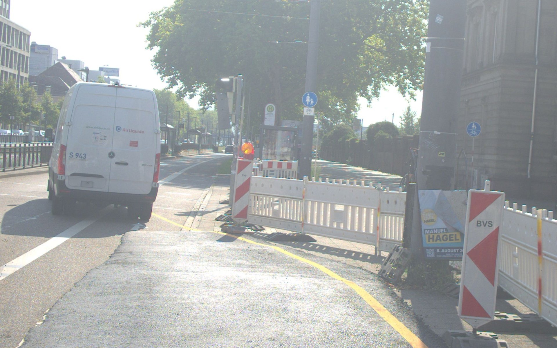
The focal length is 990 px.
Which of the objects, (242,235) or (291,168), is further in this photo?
(291,168)

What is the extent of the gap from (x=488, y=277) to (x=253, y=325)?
2039mm

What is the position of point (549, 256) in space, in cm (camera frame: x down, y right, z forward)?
(78, 249, 905)

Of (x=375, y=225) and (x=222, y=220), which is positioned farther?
(x=222, y=220)

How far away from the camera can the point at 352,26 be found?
2376 inches

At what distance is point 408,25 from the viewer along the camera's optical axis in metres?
58.2

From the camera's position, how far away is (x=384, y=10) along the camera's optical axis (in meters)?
55.7

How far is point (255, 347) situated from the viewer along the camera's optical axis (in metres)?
7.71

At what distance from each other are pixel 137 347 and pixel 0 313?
2449mm

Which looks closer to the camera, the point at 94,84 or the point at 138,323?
the point at 138,323

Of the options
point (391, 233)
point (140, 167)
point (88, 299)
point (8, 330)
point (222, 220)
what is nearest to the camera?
point (8, 330)

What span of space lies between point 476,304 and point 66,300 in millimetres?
4358

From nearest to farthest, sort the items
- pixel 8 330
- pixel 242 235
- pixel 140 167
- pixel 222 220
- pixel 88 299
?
pixel 8 330, pixel 88 299, pixel 242 235, pixel 140 167, pixel 222 220

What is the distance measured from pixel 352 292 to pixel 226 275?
1987 mm

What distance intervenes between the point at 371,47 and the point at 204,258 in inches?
1709

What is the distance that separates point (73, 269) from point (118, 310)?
10.4 feet

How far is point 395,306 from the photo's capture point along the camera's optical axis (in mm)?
9941

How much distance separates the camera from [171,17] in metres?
61.1

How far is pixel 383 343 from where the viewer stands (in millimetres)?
7912

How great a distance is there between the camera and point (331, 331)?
8.37m

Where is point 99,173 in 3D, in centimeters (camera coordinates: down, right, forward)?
(5, -330, 1851)

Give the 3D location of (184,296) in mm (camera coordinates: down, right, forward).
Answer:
(1261, -932, 9987)

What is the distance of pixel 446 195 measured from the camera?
38.5 ft
